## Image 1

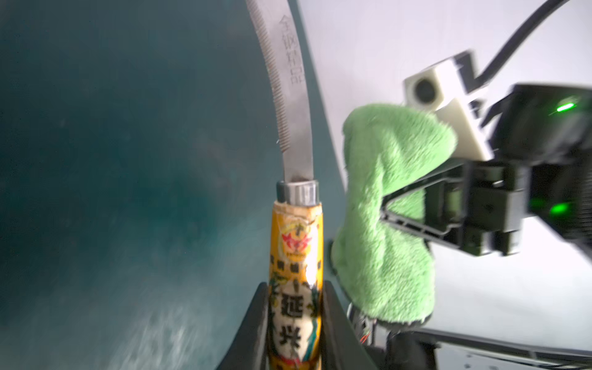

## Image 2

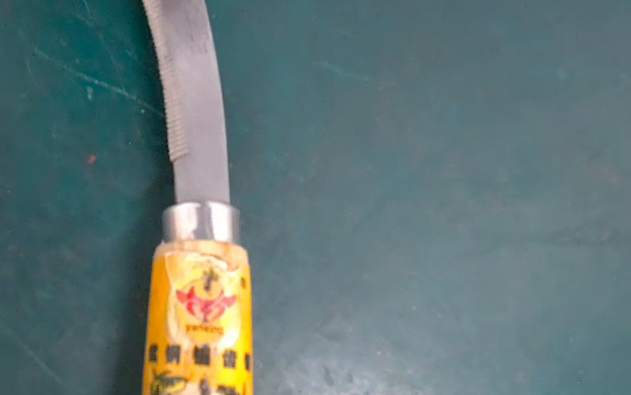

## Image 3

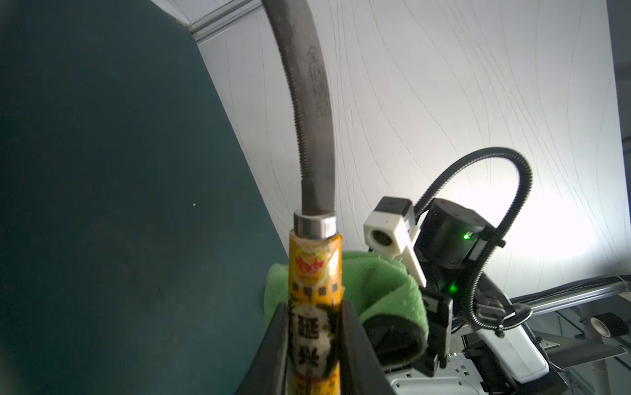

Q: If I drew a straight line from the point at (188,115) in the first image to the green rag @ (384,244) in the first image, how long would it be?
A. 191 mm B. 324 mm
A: A
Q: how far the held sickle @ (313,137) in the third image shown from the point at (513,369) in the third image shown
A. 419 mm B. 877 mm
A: A
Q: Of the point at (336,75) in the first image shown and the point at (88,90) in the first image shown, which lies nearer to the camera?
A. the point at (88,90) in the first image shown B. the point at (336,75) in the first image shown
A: A
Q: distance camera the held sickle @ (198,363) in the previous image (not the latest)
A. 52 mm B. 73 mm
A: B
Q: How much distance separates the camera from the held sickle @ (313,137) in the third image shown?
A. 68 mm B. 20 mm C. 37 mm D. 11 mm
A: A
